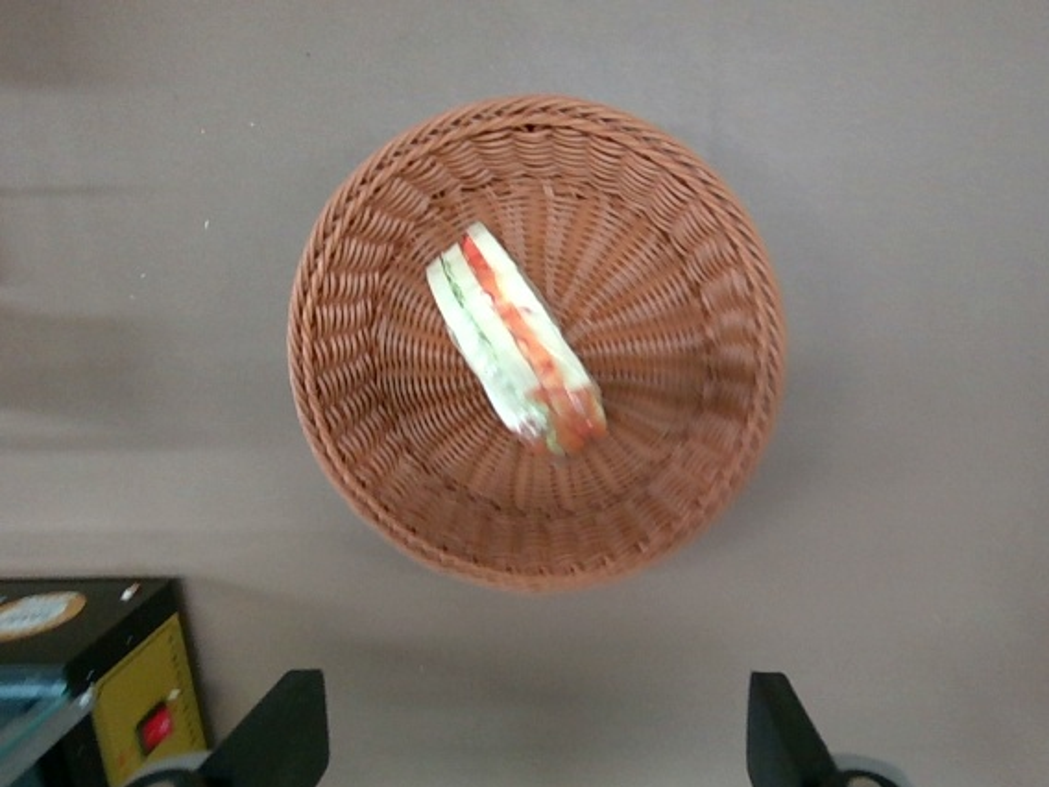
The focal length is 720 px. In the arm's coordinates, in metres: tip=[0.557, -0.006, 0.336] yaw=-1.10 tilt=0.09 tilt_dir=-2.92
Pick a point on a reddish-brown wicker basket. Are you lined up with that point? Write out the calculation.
Reddish-brown wicker basket: at (641, 254)
Spot straight below the gripper: (580, 442)
Error right in the image ≈ 0.037 m
Error up in the image ≈ 0.099 m
Image right, in the arm's axes = (cos(yaw), sin(yaw)) = (cos(-1.10), sin(-1.10)) = (0.454, -0.891)
Image up, in the arm's axes = (-sin(yaw), cos(yaw)) = (0.891, 0.454)
Move = error right × image right + error up × image up = 0.037 × (0.454, -0.891) + 0.099 × (0.891, 0.454) = (0.105, 0.012) m
Goal = tip + move = (0.557, -0.006) + (0.105, 0.012) = (0.662, 0.006) m
Length of the move = √(0.105² + 0.012²) = 0.106 m
Lined up (within 0.02 m)? 0.106 ≥ 0.02, so no
